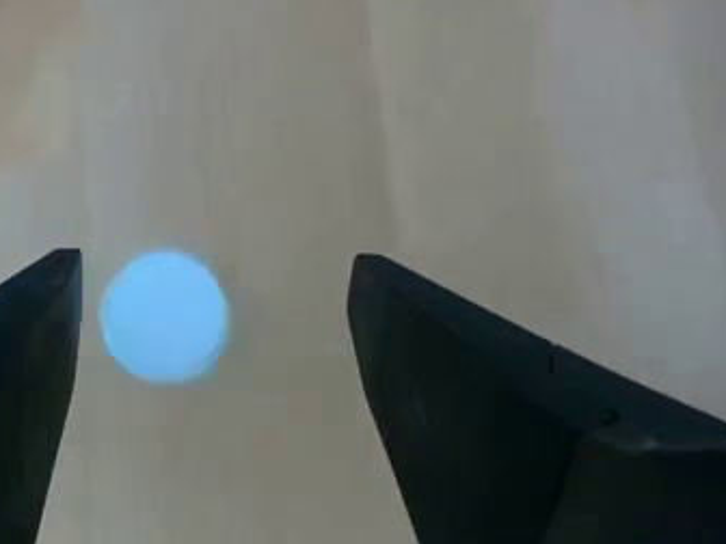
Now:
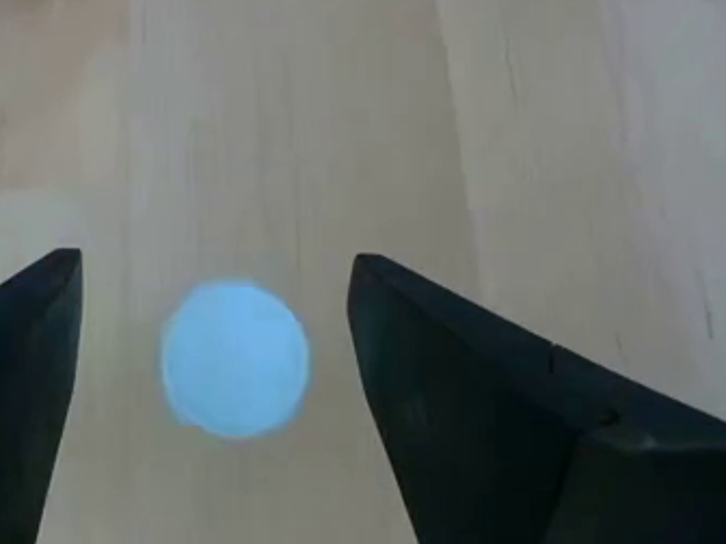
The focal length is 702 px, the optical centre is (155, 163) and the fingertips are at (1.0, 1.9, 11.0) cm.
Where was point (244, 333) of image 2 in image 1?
[175, 300]
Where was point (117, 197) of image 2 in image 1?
[68, 178]
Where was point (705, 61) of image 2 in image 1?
[606, 38]
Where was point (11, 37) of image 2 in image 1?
out of view
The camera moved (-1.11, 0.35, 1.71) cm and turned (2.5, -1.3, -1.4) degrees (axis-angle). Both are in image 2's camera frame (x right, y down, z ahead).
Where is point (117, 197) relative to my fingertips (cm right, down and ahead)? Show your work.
Same point in image 1: (68, 178)
Lens distortion: small
With the camera's turn undone = (68, 178) rotated by (-2.5, 1.3, 1.4) degrees = (83, 207)
Disparity in x = 83 - 117 = -34 px
Pixels from centre = 83 - 155 = -72 px
Depth = (focal length * move right - pixels from centre * move ahead) / disparity = (702 * (-1.11) - (-72) * 1.71) / (-34) = (-779.22 - (-123.12)) / (-34) = -656.1 / (-34) = 19.3 cm
Right of the camera = (x - centre x) * depth / focal length = (117 - 155) * 19.3 / 702 = -1.0 cm
Down from the camera = (y - centre y) * depth / focal length = (197 - 163) * 19.3 / 702 = 0.9 cm
Offset = (right, down, depth) - fingertips = (-1.0, 0.9, 19.3) - (1.0, 1.9, 11.0) = (-2.0, -1.0, 8.3) cm
Between the fingers? no
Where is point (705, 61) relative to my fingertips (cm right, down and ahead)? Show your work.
Same point in image 1: (606, 38)
Lens distortion: small
With the camera's turn undone = (606, 38) rotated by (-2.5, 1.3, 1.4) degrees = (628, 79)
Disparity in x = 628 - 705 = -77 px
Pixels from centre = 628 - 155 = 473 px
Depth = (focal length * move right - pixels from centre * move ahead) / disparity = (702 * (-1.11) - 473 * 1.71) / (-77) = (-779.22 - 808.83) / (-77) = -1588.05 / (-77) = 20.6 cm
Right of the camera ≈ 16.4 cm
Down from the camera ≈ -3.0 cm
Offset = (right, down, depth) - fingertips = (16.4, -3.0, 20.6) - (1.0, 1.9, 11.0) = (15.4, -4.9, 9.6) cm
Between the fingers? no
